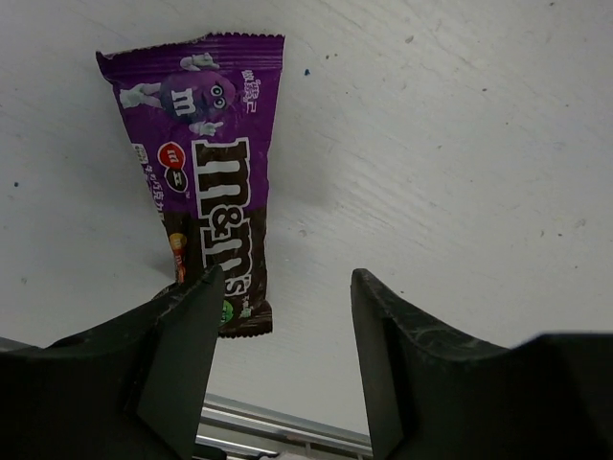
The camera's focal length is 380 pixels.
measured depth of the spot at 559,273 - 8.4 inches
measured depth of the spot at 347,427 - 10.8 inches
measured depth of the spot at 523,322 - 9.1 inches
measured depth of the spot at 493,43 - 5.8 inches
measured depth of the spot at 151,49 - 4.8 inches
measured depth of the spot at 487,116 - 6.4 inches
